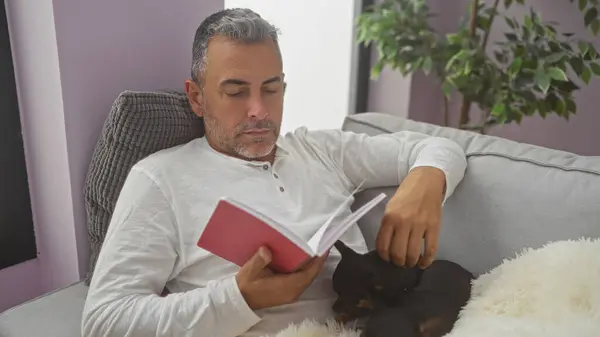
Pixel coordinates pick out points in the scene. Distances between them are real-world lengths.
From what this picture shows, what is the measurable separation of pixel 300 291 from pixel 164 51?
71cm

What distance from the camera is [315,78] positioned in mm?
2424

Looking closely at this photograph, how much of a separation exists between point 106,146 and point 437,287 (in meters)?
0.74

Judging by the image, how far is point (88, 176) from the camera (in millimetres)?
1188

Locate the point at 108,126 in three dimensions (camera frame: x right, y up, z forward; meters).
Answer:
(-0.41, 0.09, 1.15)

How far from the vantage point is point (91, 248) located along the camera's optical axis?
1229mm

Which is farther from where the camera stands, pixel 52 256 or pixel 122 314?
pixel 52 256

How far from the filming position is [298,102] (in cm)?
245

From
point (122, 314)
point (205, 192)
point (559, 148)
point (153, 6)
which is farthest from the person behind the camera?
point (559, 148)

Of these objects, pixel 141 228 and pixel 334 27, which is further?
pixel 334 27

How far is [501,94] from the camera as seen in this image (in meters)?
1.80

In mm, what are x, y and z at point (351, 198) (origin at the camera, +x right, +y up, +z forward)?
(102, -59, 1070)

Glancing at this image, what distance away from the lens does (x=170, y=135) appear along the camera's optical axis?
1184 mm

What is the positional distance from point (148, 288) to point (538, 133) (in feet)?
6.12

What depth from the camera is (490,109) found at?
194 centimetres

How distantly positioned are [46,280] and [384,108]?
5.25 ft

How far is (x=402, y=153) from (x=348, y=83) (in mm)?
1185

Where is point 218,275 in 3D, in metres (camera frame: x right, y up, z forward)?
(-0.16, -0.21, 1.05)

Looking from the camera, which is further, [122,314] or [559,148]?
[559,148]

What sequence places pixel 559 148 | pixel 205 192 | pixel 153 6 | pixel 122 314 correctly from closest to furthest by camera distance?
pixel 122 314 → pixel 205 192 → pixel 153 6 → pixel 559 148

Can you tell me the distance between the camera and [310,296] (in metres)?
1.10

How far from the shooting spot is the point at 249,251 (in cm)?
89

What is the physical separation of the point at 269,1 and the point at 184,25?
819mm
